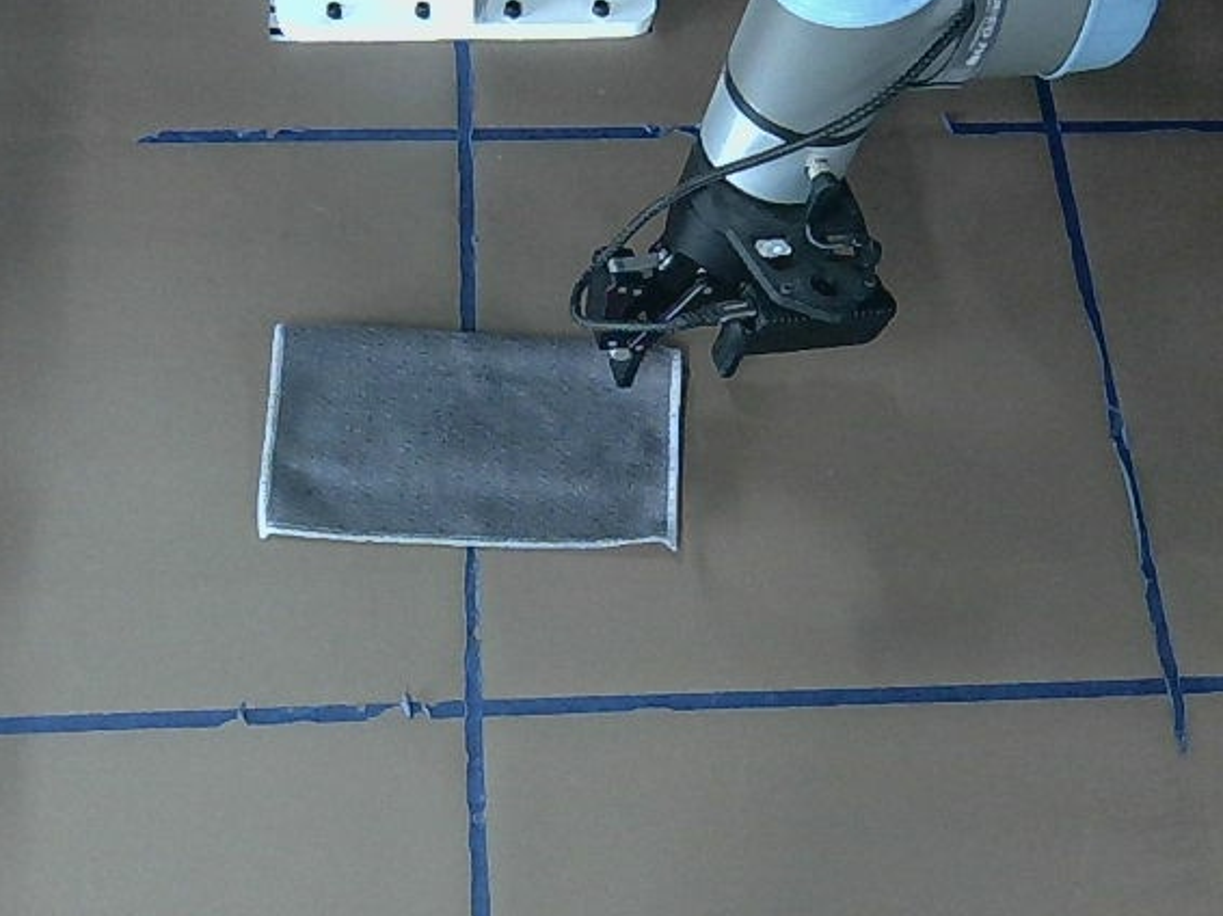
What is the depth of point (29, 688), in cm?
82.4
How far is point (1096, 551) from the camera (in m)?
0.890
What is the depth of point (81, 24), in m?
1.017
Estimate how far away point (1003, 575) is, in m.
0.881
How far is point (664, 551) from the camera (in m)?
0.877
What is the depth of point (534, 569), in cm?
87.2
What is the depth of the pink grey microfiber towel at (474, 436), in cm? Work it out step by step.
Endpoints: (265, 430), (682, 443)
Real size ≈ 24.9 cm
Apparent size = sqrt((682 - 265)^2 + (443 - 430)^2) = 417 px
Focal length ≈ 1490 px
Depth = focal length * real size / apparent size = 1490 * 24.9 / 417 = 89.0 cm
